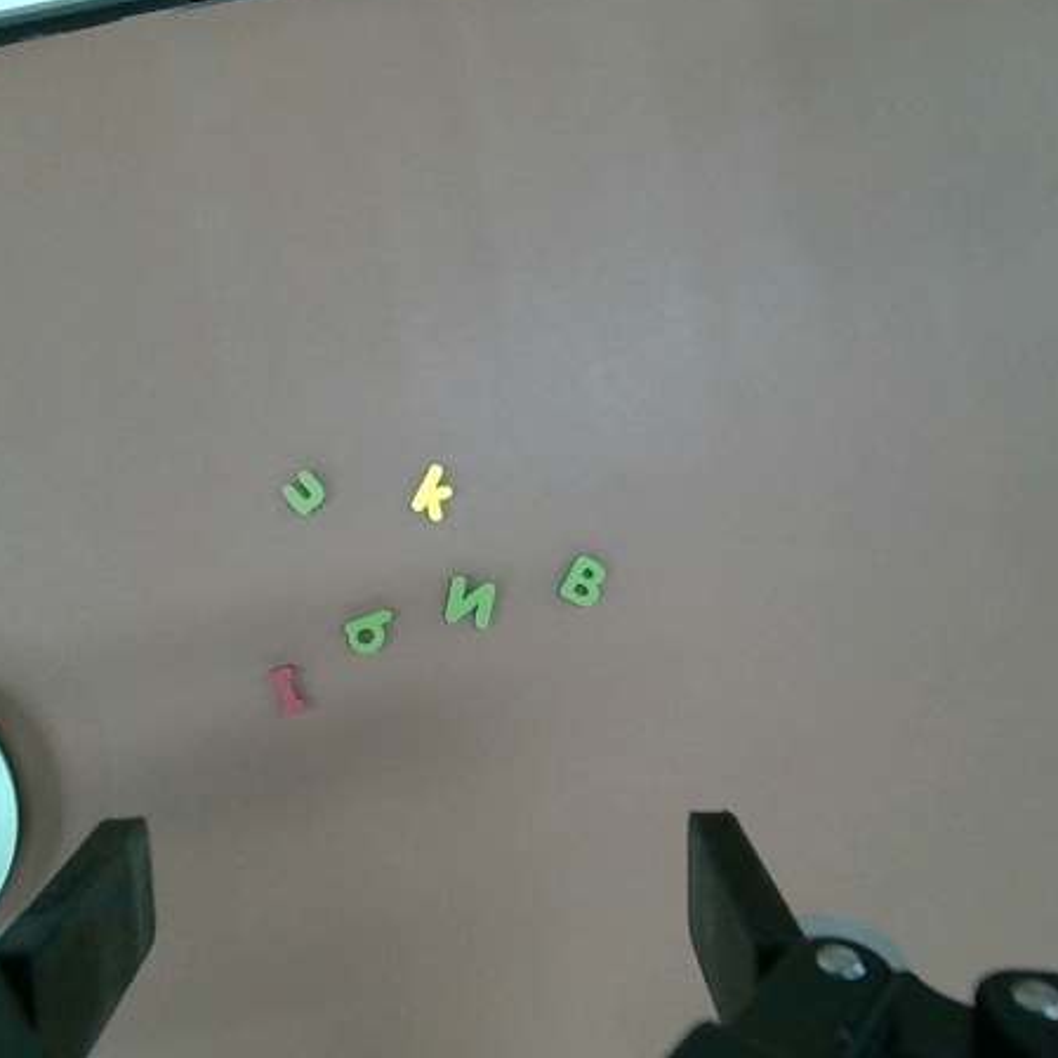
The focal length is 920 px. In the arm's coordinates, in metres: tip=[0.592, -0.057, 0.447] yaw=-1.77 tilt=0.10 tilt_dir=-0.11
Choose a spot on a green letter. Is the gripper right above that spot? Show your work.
Green letter: pixel (463, 599)
Going straight down, the gripper lands at: (465, 575)
Offset right in the picture ≈ -0.002 m
Offset up in the picture ≈ -0.017 m
Picture right, in the arm's axes = (cos(yaw), sin(yaw)) = (cos(-1.77), sin(-1.77)) = (-0.198, -0.980)
Picture up, in the arm's axes = (-sin(yaw), cos(yaw)) = (0.980, -0.198)
Move = offset right × picture right + offset up × picture up = -0.002 × (-0.198, -0.980) + (-0.017) × (0.980, -0.198) = (-0.016, 0.005) m
New position = tip + move = (0.592, -0.057) + (-0.016, 0.005) = (0.576, -0.052) m
Length of the move = √((-0.016)² + 0.005²) = 0.017 m
Lined up (within 0.02 m)? 0.017 < 0.02, so yes
